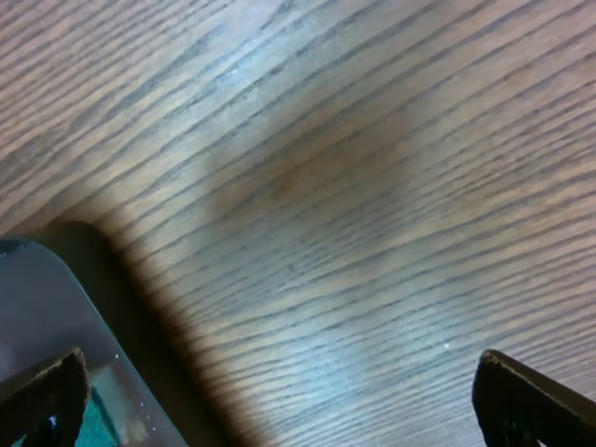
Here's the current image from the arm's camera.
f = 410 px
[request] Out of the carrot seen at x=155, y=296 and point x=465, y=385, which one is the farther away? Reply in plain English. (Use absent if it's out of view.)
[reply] absent
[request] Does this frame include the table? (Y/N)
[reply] Y
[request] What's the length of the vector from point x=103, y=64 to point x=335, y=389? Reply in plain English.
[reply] From point x=103, y=64 to point x=335, y=389 it is 19.9 centimeters.
